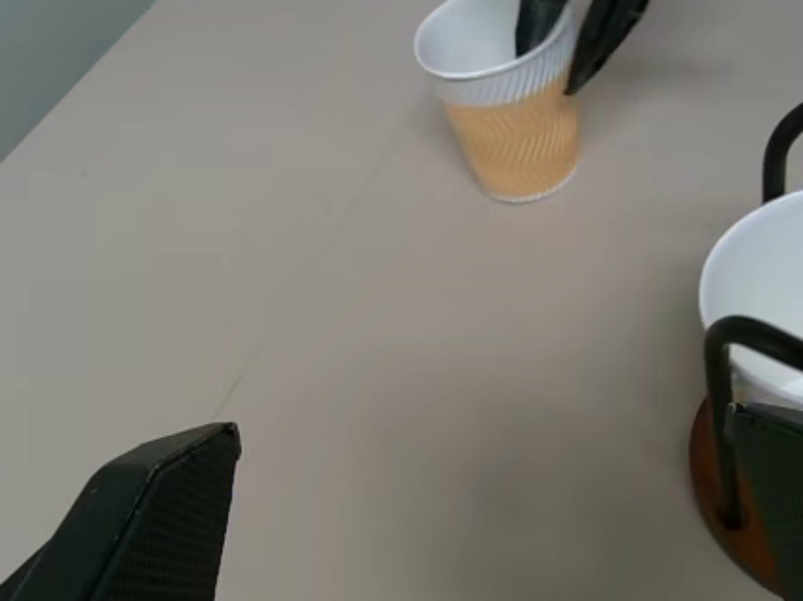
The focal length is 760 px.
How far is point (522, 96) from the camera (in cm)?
32.6
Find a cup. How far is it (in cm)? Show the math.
Location: (510, 111)
Endpoints: (449, 121), (569, 62)
Span in the image = sqrt((569 - 449)**2 + (121 - 62)**2) = 134 px
Actual span ~ 5.8 cm
Depth = focal length * actual span / span in the image = 760 * 5.8 / 134 = 32.9 cm
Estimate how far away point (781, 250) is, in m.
0.196
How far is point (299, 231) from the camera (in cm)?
42.1
